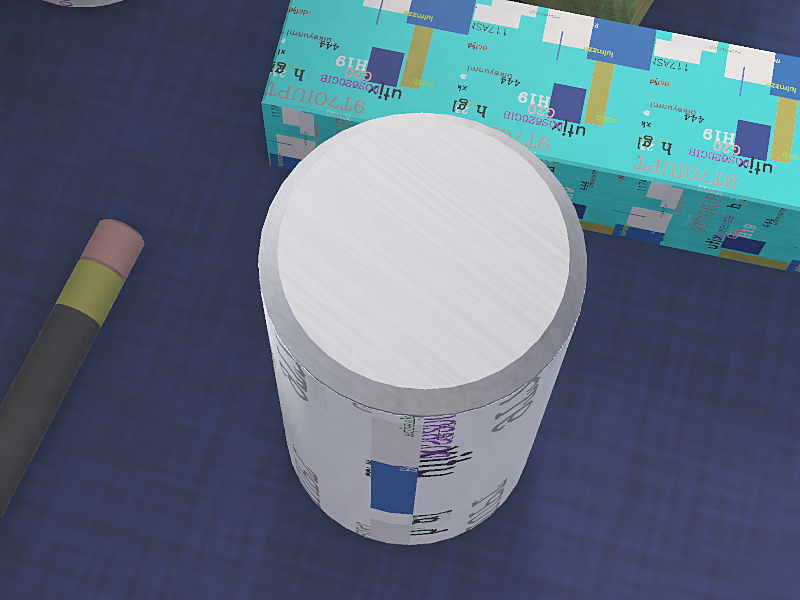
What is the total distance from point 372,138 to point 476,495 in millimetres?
100

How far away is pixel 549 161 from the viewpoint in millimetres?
405

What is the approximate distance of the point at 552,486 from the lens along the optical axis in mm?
412

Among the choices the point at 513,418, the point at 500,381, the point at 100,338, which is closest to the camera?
the point at 500,381

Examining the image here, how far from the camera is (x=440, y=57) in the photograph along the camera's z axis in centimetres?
41.5

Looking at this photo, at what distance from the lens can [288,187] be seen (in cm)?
31.0

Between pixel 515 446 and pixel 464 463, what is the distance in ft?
0.061

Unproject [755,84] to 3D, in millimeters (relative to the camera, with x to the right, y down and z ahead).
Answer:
(96, -58, 414)

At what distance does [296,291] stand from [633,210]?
0.492 feet

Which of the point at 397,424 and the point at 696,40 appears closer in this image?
the point at 397,424

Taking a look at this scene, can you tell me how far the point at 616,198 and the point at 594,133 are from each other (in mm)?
20

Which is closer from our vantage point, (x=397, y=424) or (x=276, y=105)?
(x=397, y=424)

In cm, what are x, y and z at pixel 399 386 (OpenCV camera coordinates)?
(0.0, 1.7, 29.3)

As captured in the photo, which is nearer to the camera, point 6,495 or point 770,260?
point 6,495

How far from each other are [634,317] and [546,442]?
45 millimetres

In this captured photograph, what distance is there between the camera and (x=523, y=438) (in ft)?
1.139

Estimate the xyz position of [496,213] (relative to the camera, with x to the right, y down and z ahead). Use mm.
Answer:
(19, -17, 306)

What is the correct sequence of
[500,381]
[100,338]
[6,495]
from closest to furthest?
[500,381] < [6,495] < [100,338]

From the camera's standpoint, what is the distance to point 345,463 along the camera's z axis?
341mm

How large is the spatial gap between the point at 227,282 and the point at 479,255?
14.4cm

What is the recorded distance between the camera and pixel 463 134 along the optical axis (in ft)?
1.027

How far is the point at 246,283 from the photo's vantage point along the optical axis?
1.415 feet

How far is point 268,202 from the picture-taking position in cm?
44.1
